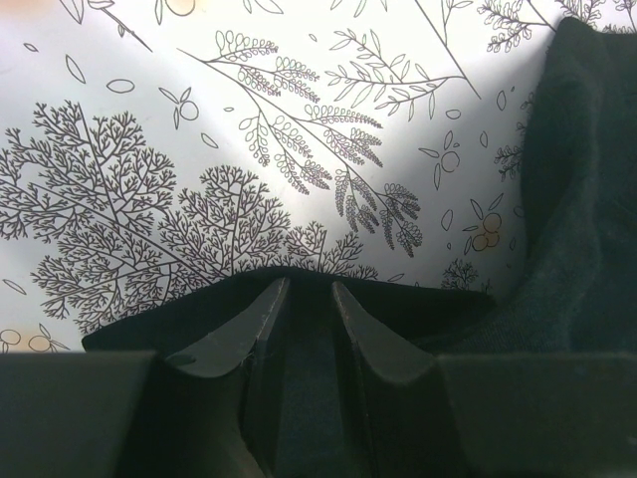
Looking through the camera, the black fabric near (310, 330) is about 159 millimetres away.
Between the surface at (35, 377) and the surface at (336, 172), the one more in the foreground is the surface at (35, 377).
As the crow flies, the black fabric near (310, 330) to the surface at (628, 143) is 145 millimetres.
Along the camera's viewing axis, the surface at (628, 143) is 150 millimetres out.
The camera is separated from the surface at (329, 171) by 140 millimetres.
By my estimate, the surface at (136, 308) is 140 millimetres from the camera.
The image puts the surface at (107, 256) at a depth of 131 millimetres.
The camera's distance to the surface at (334, 223) comes out to 148 millimetres.
